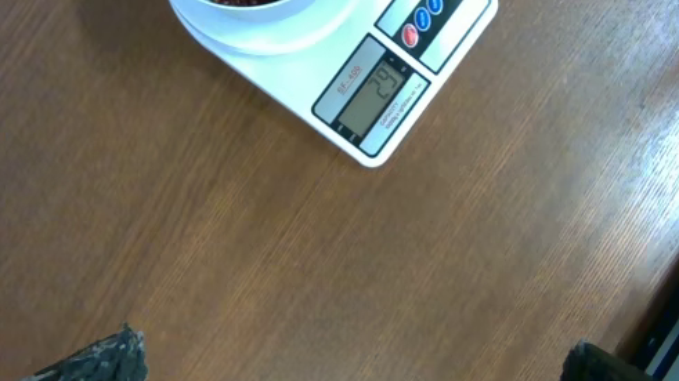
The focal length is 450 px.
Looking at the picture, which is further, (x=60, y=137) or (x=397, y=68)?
(x=60, y=137)

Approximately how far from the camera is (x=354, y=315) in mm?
321

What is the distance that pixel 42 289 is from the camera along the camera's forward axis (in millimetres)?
334

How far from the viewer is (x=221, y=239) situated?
0.329 m

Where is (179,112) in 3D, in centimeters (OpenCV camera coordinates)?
(-11.7, -5.7, 33.7)

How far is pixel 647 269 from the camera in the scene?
0.313m

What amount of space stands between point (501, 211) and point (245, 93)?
0.206 meters

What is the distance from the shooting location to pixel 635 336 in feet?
1.019

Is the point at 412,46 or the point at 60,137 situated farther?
the point at 60,137

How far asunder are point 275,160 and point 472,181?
143mm

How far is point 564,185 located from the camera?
12.56 inches

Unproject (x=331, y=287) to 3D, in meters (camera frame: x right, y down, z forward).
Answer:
(-0.006, 0.070, 0.323)

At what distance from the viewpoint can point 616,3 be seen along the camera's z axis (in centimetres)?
32.5

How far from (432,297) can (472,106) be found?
0.142m

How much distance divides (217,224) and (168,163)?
5.8 cm

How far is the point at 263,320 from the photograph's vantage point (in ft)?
1.063

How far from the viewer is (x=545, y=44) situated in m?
0.326

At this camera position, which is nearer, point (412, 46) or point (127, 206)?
point (412, 46)

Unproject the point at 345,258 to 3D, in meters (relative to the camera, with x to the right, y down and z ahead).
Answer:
(0.004, 0.050, 0.324)

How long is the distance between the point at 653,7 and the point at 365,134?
236 millimetres

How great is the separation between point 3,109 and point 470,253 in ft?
1.183
